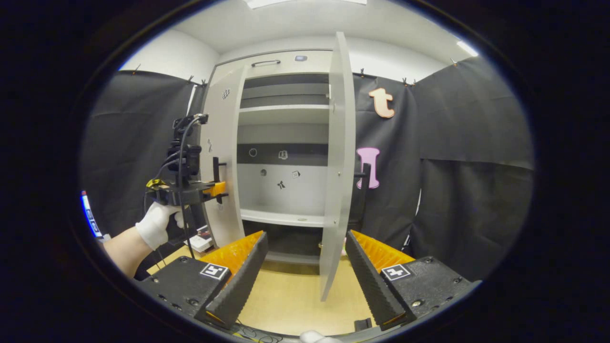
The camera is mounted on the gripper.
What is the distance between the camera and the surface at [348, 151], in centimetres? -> 18.7
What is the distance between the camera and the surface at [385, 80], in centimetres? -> 81.0
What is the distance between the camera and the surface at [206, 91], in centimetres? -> 38.2
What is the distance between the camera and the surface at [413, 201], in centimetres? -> 83.0
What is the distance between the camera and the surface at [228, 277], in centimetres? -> 6.2
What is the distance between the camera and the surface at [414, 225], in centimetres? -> 82.6
